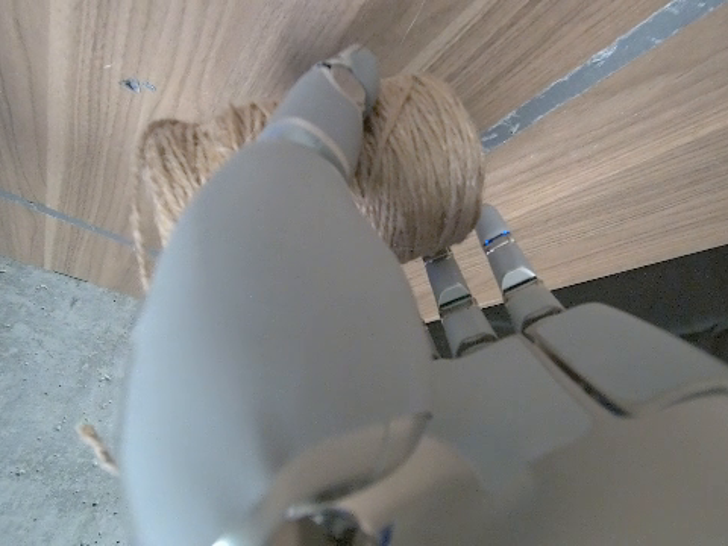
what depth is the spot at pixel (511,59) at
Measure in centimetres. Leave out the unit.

20.8

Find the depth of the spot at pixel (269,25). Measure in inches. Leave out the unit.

8.3

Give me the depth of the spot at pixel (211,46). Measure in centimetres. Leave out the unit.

22.7

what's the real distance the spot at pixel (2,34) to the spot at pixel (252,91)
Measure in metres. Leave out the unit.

0.162

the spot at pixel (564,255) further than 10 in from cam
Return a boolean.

True

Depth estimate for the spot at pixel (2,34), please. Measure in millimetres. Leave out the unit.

238

